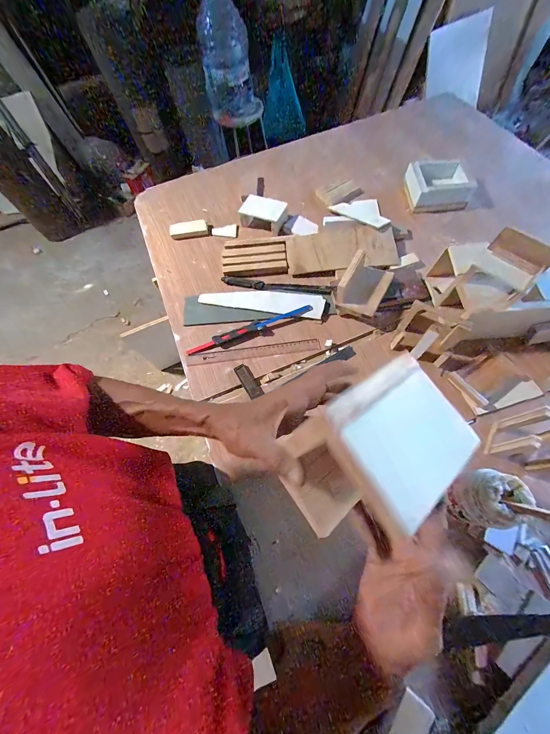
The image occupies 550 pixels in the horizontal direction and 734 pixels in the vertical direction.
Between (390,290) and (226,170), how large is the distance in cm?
67.4

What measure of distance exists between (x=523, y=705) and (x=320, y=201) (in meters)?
1.060

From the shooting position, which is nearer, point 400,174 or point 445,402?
point 445,402

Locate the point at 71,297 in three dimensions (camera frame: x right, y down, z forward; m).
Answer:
(-1.305, -0.446, 1.765)

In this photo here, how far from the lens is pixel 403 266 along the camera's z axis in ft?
2.256

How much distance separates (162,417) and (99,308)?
1.799m

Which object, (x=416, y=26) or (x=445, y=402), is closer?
(x=445, y=402)

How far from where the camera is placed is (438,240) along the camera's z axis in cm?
75.7

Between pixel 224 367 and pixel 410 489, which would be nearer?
pixel 410 489

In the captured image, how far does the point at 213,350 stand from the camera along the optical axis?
2.107 feet

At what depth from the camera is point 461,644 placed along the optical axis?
0.390 metres

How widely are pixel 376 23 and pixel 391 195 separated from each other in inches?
58.04

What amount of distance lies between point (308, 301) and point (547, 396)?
52.4 centimetres

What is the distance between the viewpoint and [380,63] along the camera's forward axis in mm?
1666

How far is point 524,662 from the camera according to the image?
14.50 inches

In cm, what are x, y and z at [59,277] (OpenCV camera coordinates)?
(-142.1, -59.1, 181.6)

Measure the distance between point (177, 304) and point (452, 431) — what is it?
2.168 ft

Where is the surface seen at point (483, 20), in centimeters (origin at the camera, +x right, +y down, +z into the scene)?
(115.4, -192.0, 152.2)

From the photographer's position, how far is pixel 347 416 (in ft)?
0.596

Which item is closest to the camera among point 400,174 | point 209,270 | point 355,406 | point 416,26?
point 355,406

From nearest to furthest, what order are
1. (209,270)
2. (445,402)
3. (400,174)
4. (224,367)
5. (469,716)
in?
(445,402) < (469,716) < (224,367) < (209,270) < (400,174)

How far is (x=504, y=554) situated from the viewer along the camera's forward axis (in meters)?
0.449

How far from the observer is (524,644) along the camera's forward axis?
14.74 inches
